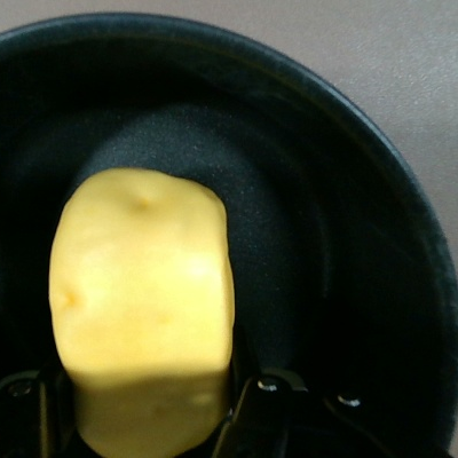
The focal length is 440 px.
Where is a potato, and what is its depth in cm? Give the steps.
Pixel: (142, 303)
Endpoints: (52, 313), (234, 313)
Size in the image = 234 - 52 = 182 px
True size ≈ 5.0 cm
Depth = focal length · true size / size in the image = 440 · 5.0 / 182 = 12.1 cm
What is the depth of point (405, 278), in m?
0.125
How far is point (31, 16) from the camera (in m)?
0.192
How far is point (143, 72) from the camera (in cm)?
14.4
